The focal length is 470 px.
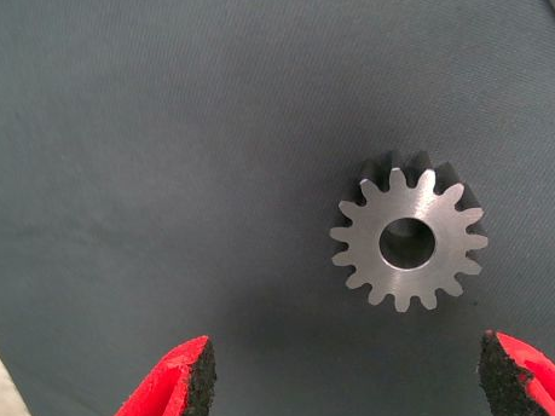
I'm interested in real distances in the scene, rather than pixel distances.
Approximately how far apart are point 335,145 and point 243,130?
29 millimetres

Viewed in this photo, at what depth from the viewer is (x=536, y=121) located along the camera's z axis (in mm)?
127

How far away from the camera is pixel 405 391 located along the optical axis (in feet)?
0.540

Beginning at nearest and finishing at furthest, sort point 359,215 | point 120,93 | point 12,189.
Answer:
point 359,215 → point 120,93 → point 12,189

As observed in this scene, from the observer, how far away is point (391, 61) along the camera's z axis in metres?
0.131

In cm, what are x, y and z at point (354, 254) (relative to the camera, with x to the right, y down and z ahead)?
(2.1, 1.3, 12.7)

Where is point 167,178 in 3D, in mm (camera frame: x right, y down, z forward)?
(-36, -10, 158)

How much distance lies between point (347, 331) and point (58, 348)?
4.73 inches

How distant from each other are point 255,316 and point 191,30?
0.316ft

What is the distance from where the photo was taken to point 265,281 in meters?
0.162

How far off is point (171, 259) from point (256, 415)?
73 mm

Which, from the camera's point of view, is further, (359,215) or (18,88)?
(18,88)

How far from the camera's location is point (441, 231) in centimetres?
11.9

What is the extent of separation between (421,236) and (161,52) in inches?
3.71

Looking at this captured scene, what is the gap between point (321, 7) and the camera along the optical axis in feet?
0.429

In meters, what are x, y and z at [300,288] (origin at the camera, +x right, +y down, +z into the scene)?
(0.008, 0.028, 0.160)

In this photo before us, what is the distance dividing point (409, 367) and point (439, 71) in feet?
0.328

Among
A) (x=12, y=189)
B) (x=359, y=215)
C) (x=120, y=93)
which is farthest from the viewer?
(x=12, y=189)

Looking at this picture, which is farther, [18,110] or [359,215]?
[18,110]

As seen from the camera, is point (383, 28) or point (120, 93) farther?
point (120, 93)

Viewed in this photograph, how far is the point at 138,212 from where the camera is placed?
0.540ft

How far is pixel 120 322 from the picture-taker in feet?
0.601

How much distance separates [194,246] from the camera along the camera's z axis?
16.4cm
